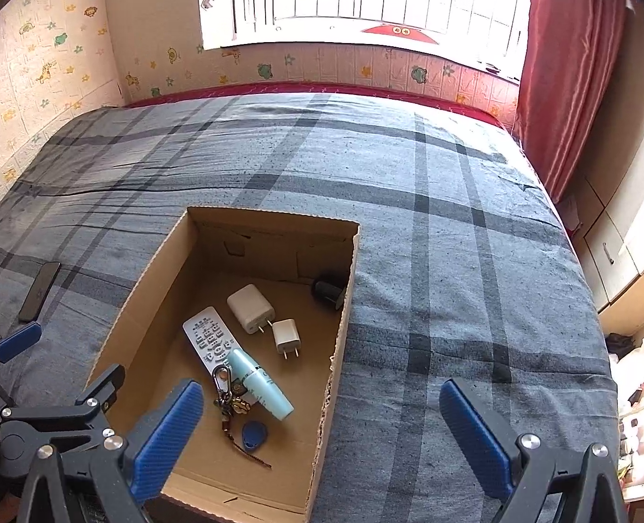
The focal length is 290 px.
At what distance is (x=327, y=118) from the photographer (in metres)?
0.744

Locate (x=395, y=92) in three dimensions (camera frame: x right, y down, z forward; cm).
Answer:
(31.0, -74.5, 107.5)

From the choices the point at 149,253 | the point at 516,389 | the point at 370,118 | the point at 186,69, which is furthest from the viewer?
the point at 186,69

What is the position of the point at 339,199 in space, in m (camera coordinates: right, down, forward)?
(0.031, -0.111, 0.509)

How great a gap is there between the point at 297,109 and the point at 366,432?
2.742 feet

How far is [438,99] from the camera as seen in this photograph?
1.063 meters

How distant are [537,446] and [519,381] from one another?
0.301 meters

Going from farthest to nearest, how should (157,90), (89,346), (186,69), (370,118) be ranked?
(157,90), (186,69), (370,118), (89,346)

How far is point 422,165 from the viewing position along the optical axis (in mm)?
600

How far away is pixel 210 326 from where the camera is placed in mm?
316

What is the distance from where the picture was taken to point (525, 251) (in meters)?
0.434

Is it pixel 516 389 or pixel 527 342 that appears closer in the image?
pixel 516 389

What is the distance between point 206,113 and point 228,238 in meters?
0.709

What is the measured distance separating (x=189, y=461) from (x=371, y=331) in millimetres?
263

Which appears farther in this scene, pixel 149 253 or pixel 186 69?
pixel 186 69

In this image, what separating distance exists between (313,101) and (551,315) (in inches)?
33.42

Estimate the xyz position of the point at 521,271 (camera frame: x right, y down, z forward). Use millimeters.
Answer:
(335, 6, 402)

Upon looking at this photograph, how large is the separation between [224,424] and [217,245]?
22.5 cm

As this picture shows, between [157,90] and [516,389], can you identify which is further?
[157,90]

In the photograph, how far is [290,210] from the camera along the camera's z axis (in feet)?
1.601

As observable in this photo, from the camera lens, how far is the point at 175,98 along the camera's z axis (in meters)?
1.156

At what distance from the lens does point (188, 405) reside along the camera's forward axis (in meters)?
0.094

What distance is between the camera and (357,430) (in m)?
0.259
